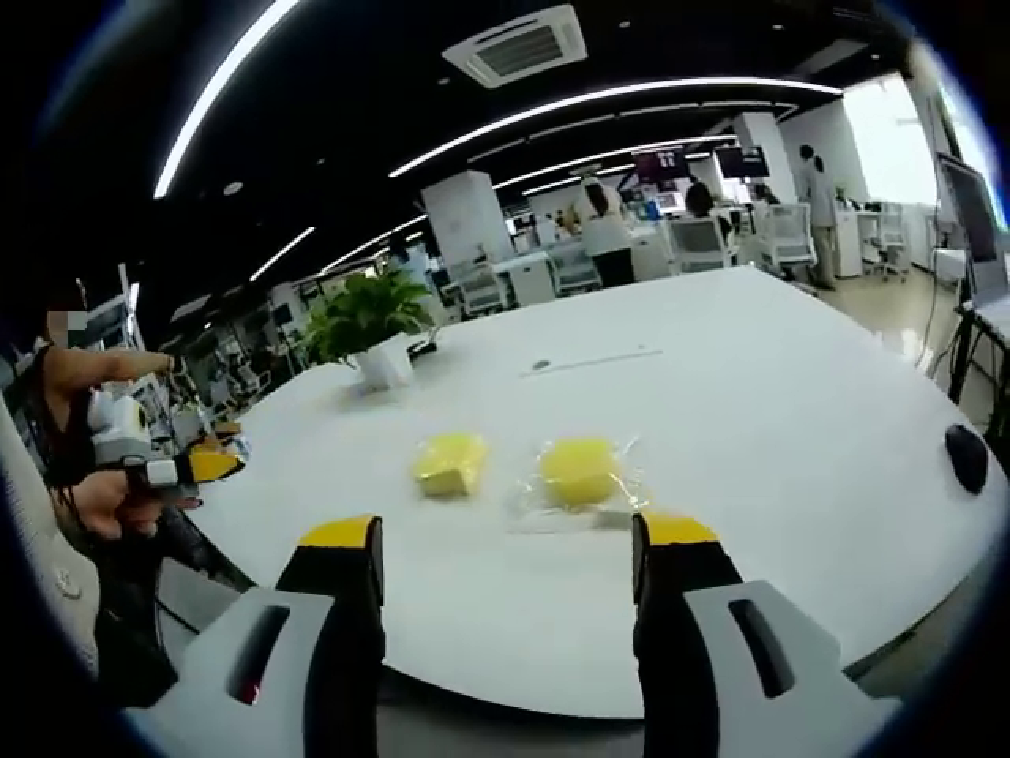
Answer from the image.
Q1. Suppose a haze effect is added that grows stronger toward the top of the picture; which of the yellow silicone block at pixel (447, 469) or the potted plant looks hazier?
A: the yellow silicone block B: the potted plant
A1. B: the potted plant

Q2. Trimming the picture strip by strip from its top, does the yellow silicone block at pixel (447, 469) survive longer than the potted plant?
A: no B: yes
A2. B: yes

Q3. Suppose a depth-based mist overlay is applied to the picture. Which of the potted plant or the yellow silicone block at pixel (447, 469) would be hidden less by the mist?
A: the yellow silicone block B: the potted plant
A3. A: the yellow silicone block

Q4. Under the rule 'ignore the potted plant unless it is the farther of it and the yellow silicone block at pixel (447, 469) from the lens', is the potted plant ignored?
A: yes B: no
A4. B: no

